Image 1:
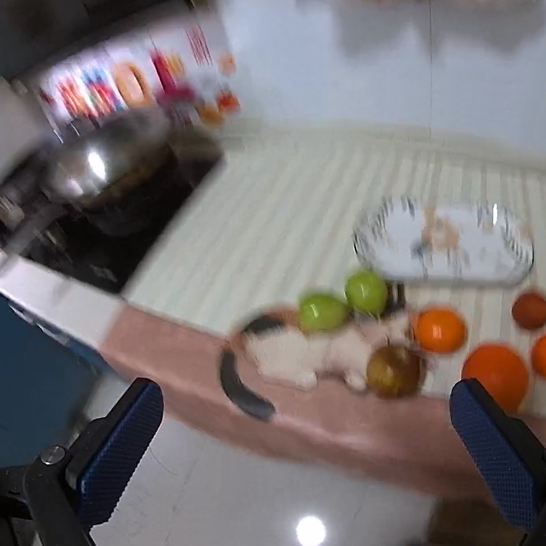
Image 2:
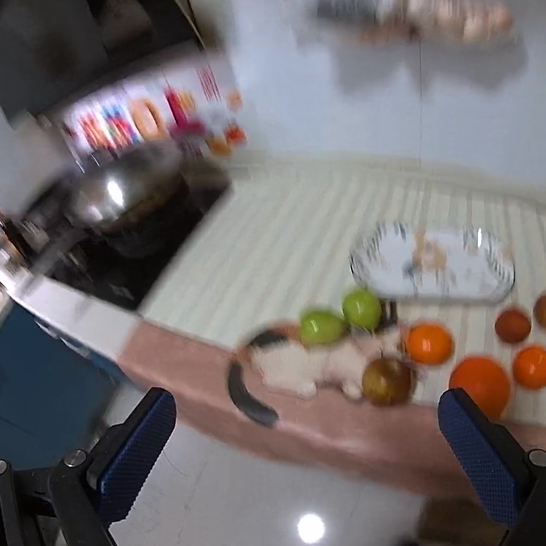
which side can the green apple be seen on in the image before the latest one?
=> Right
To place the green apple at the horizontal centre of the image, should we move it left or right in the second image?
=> Left
